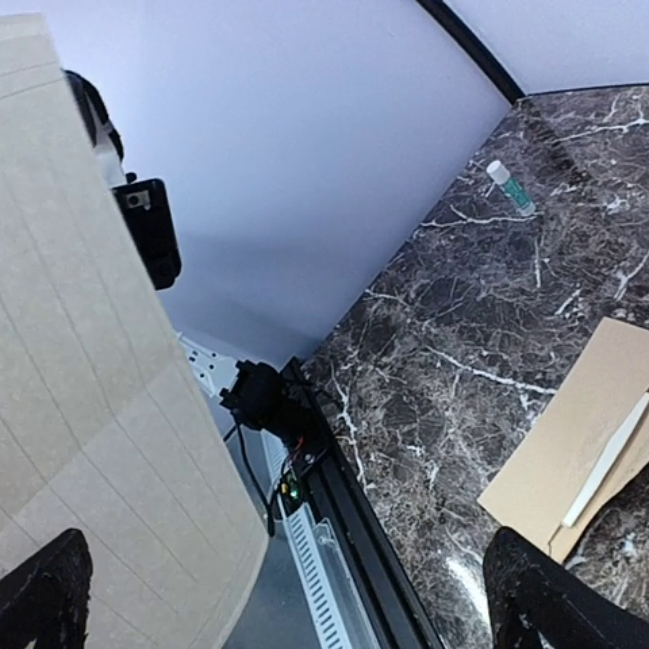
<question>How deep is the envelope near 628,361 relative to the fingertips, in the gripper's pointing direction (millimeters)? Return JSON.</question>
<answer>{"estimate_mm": 226}</answer>
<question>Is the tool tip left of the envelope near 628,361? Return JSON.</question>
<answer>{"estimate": true}</answer>
